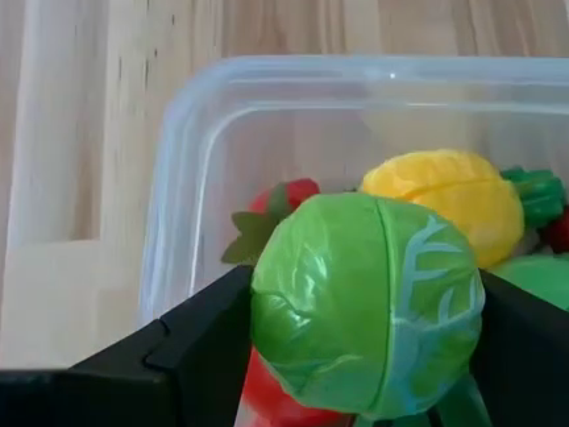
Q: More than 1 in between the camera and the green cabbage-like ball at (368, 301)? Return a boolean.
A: True
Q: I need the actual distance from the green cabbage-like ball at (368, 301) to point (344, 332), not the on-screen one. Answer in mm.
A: Approximately 7 mm.
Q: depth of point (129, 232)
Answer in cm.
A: Approximately 20.1 cm.
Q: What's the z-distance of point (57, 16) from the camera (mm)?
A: Approximately 230 mm.
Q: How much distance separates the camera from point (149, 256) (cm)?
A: Approximately 19.7 cm.
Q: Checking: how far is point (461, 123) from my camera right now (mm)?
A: Approximately 188 mm.
